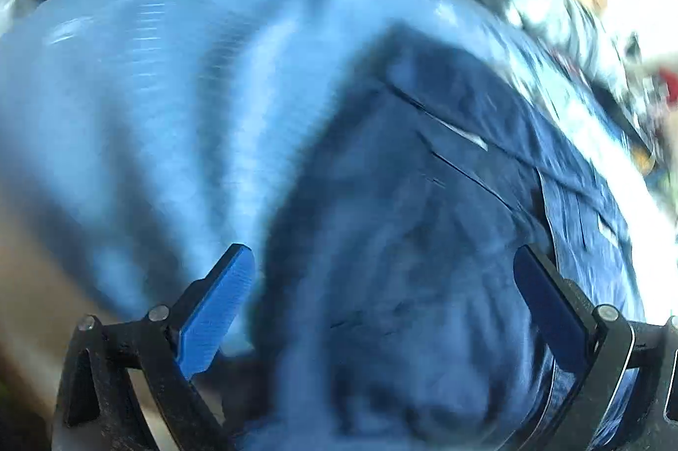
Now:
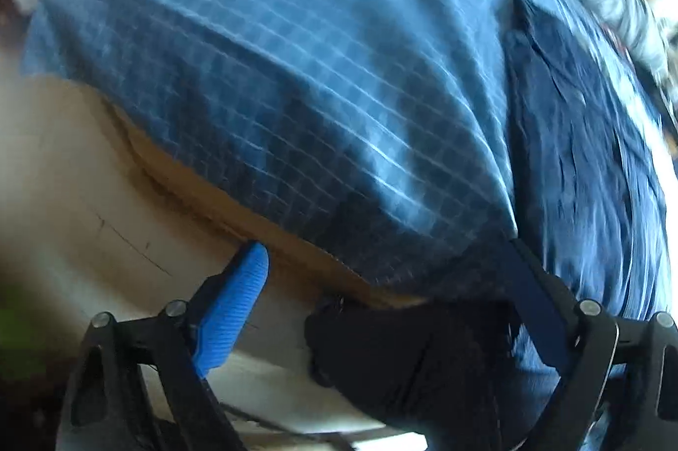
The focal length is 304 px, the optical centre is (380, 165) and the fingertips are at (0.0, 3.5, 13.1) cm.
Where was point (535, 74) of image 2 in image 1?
[383, 128]
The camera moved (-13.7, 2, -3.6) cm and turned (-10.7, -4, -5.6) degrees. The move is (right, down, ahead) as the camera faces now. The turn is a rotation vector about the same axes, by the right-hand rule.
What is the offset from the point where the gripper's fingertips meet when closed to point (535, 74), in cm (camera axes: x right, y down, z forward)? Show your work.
Match in image 1: (383, 128)
Lens distortion: too large to triangulate
Depth by eye ≈ 27.4 cm
Right of the camera ≈ 16.1 cm
Down from the camera ≈ -9.5 cm
From the fingertips = (right, down, depth) − fingertips = (16.1, -9.5, 27.4) − (0.0, 3.5, 13.1) = (16.1, -13.0, 14.3) cm
Between the fingers? no
